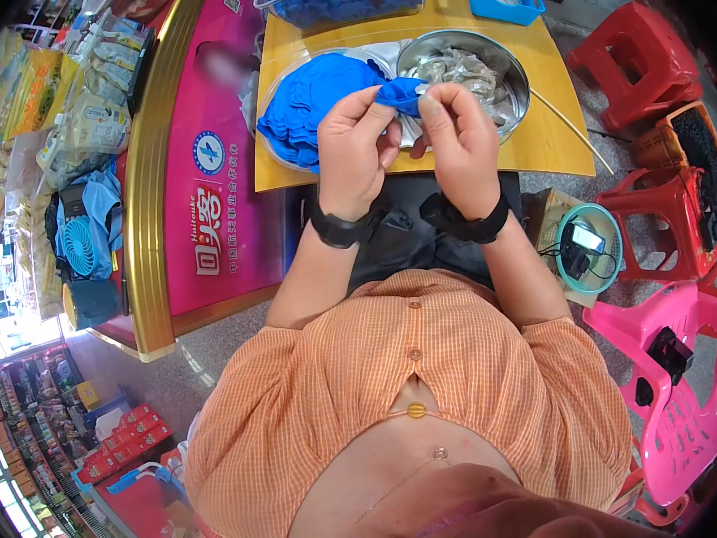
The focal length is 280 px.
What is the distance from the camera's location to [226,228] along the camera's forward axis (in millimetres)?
501

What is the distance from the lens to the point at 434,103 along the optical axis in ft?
0.640

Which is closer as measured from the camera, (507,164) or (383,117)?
(383,117)

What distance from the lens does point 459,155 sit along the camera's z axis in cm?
20.5

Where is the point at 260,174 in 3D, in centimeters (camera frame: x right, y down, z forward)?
(-17.3, -17.1, 44.9)

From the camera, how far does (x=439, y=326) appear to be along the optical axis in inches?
10.19

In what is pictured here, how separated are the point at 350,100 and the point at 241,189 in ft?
1.315

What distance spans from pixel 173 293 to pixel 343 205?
32.3 centimetres

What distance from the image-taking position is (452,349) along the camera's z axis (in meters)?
0.236

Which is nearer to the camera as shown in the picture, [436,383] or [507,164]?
[436,383]

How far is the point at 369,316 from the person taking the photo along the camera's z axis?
29.4cm

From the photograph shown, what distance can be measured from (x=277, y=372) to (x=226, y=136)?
514 mm

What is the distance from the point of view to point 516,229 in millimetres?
253

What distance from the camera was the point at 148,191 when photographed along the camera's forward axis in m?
0.298

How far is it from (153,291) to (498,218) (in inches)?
17.57

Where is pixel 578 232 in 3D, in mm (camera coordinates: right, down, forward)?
(609, -104, 575)

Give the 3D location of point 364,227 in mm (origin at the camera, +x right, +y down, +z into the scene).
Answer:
(6, -42, 278)

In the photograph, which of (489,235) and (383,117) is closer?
(383,117)

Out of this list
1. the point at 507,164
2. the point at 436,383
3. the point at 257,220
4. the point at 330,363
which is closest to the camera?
the point at 436,383

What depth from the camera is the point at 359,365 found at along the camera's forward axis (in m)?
0.231

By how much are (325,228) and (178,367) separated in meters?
1.401

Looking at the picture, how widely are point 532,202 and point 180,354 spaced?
1.669 m

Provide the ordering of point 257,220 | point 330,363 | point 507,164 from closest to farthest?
point 330,363, point 507,164, point 257,220
